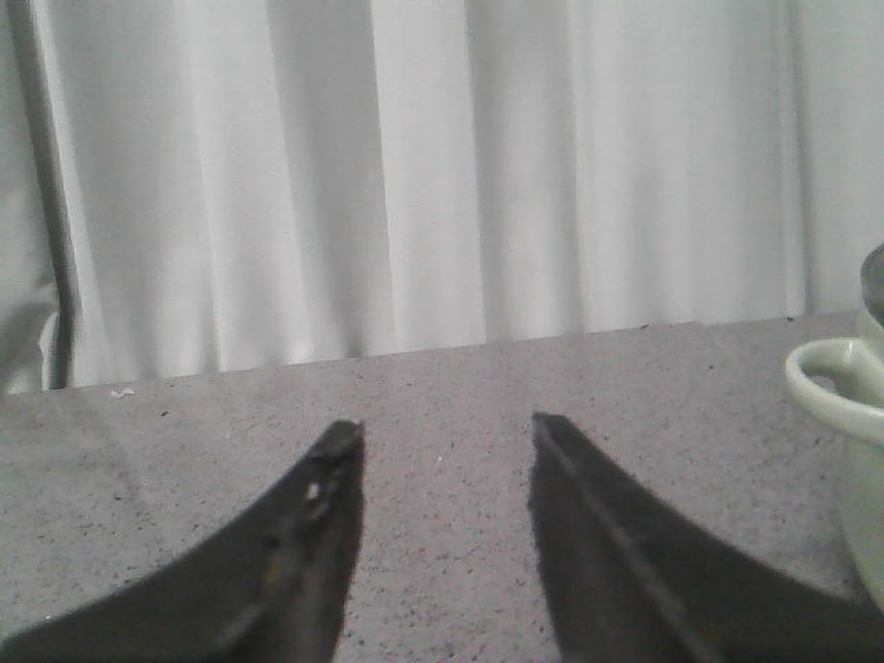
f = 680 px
### How far ahead of your fingertips is the pot handle located at (830,358), counting only the way the gripper faces in inches? Tell me briefly.
Roughly 5.8 in ahead of the tips.

### how much to nudge the hand left or right for the pot handle located at (830,358)
In inches, please. Tell me briefly.
Around 6.1 in right.

